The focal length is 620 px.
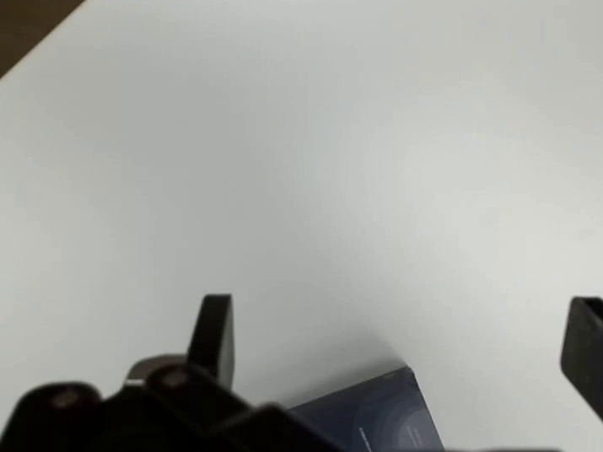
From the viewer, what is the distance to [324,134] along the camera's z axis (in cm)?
49.1

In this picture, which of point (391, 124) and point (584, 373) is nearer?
point (584, 373)

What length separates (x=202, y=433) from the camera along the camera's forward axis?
0.313 feet

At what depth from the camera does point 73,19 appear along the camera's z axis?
1.692ft

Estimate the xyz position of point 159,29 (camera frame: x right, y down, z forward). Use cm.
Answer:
(-11.5, -15.9, 50.4)

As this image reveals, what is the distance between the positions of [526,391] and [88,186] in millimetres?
393

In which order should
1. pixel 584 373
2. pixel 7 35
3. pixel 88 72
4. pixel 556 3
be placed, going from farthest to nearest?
pixel 7 35
pixel 88 72
pixel 556 3
pixel 584 373

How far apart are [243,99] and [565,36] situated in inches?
9.69

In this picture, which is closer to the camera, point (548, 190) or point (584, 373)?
point (584, 373)

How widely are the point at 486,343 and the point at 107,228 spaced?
0.32m

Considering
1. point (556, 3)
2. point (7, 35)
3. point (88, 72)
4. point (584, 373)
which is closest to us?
point (584, 373)

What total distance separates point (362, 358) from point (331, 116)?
195 millimetres

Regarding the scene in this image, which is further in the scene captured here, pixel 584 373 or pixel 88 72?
pixel 88 72

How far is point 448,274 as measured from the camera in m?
0.48

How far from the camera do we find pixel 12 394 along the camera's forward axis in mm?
538

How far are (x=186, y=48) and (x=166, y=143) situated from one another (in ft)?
0.26

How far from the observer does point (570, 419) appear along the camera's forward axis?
1.583ft

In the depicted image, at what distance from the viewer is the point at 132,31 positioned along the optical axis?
0.51 meters

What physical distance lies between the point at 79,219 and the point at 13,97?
119 millimetres

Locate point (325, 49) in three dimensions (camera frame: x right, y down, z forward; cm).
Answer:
(1.8, -13.8, 48.8)

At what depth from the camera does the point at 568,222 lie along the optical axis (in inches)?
18.57

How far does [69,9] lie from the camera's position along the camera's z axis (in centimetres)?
146.5

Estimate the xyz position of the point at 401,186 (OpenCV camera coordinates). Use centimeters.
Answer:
(7.8, -3.0, 48.6)
